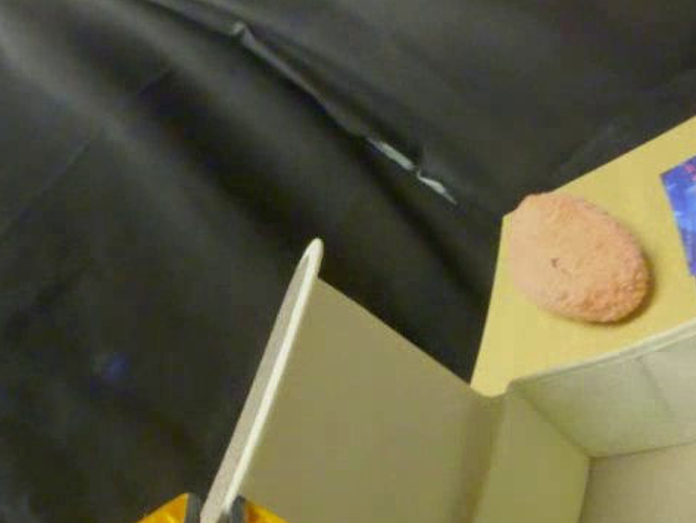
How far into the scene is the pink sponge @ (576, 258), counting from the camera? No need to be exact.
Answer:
Looks like 19 inches.
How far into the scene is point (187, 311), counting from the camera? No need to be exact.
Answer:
Looks like 23 inches.
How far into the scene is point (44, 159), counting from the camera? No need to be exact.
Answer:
Looks like 23 inches.
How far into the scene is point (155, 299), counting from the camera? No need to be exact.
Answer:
Looks like 22 inches.
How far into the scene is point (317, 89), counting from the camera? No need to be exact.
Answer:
Looks like 33 inches.
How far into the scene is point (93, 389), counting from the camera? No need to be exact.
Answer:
Looks like 19 inches.
